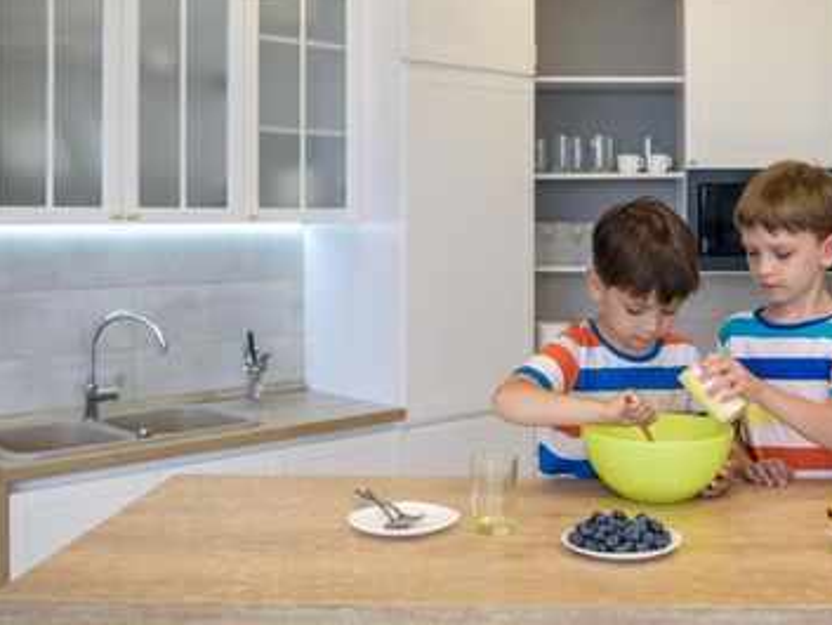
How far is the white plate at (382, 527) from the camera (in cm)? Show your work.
Edges: (345, 519), (460, 519)
Actual size across the line of sight ≈ 15.1 cm
Apparent size = 460 − 345 = 115 px
Focal length ≈ 1120 px
Distance = focal length × actual size ÷ apparent size = 1120 × 15.1 ÷ 115 = 147.1 cm
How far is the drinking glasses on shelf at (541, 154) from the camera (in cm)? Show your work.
Edges: (541, 136), (542, 172)
Actual size across the line of sight ≈ 13.7 cm
Apparent size = √((542 − 541)² + (172 − 136)²) = 36 px
Distance = focal length × actual size ÷ apparent size = 1120 × 13.7 ÷ 36 = 426.2 cm
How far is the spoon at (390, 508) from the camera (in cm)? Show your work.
Edges: (354, 491), (416, 524)
Actual size across the line of sight ≈ 9.3 cm
Apparent size = √((416 − 354)² + (524 − 491)²) = 70 px
Distance = focal length × actual size ÷ apparent size = 1120 × 9.3 ÷ 70 = 148.8 cm
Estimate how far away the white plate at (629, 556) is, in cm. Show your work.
Edges: (560, 543), (683, 542)
Actual size across the line of sight ≈ 14.4 cm
Apparent size = √((683 − 560)² + (543 − 542)²) = 123 px
Distance = focal length × actual size ÷ apparent size = 1120 × 14.4 ÷ 123 = 131.1 cm
